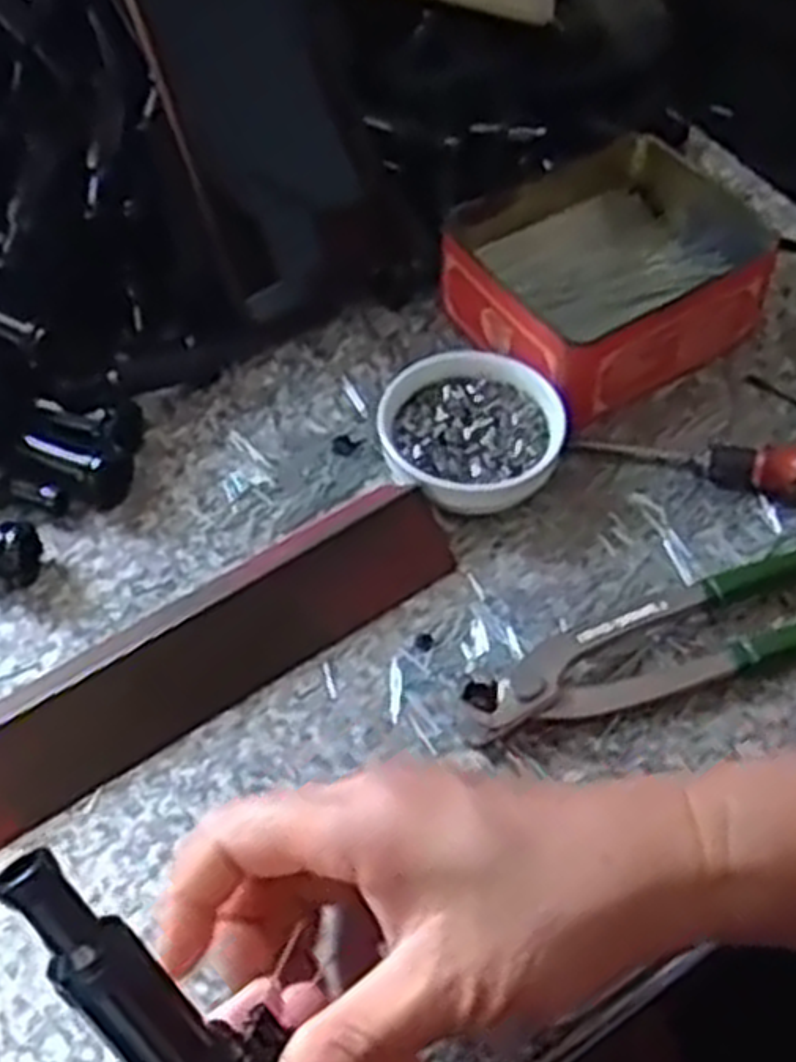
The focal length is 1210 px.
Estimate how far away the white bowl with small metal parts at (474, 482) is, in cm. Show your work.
Opposite edges: (376, 428), (568, 428)
True size ≈ 7.7 cm
Size in the image = 568 - 376 = 192 px
Depth = focal length · true size / size in the image = 1210 · 7.7 / 192 = 48.5 cm
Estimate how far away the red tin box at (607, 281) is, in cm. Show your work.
Opposite edges: (472, 343), (747, 205)
True size ≈ 13.6 cm
Size in the image = √((747 - 472)² + (343 - 205)²) = 308 px
Depth = focal length · true size / size in the image = 1210 · 13.6 / 308 = 53.4 cm
